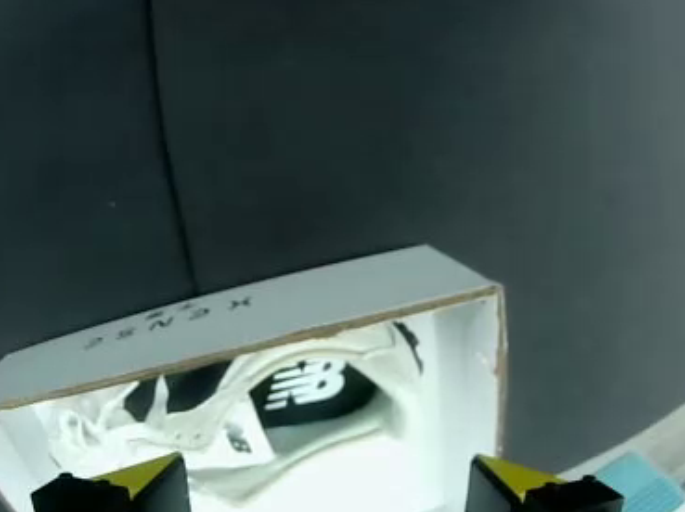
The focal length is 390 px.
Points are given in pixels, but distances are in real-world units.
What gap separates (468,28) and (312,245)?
208 millimetres

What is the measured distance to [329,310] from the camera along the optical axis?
0.663 feet

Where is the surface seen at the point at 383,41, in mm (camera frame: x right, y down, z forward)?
(29, -154, 249)

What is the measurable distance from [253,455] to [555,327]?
0.287 metres

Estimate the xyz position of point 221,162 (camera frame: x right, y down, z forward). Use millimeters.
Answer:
(-80, -65, 250)

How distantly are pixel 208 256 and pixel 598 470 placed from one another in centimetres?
230.4

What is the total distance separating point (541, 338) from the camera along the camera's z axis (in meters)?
0.325

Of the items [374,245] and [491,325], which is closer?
[491,325]

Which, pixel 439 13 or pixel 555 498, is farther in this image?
pixel 439 13

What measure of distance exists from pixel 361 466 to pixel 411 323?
144 millimetres

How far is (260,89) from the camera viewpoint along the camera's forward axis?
0.244 m

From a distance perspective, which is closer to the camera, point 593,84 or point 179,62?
point 179,62

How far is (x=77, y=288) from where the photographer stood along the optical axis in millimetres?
248

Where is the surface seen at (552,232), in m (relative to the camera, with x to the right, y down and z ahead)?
(0.179, -0.025, 0.303)

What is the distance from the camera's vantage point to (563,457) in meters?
0.374

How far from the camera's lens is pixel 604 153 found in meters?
0.296

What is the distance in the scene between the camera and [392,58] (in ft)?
0.830

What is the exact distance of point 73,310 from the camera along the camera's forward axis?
0.821 feet

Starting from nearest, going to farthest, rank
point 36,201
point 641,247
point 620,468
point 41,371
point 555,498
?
point 555,498
point 41,371
point 36,201
point 641,247
point 620,468

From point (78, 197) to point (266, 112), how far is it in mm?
147

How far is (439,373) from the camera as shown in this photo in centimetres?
30.2

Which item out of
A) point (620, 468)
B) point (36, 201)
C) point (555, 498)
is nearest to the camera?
point (555, 498)

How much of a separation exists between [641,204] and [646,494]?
79.02 inches
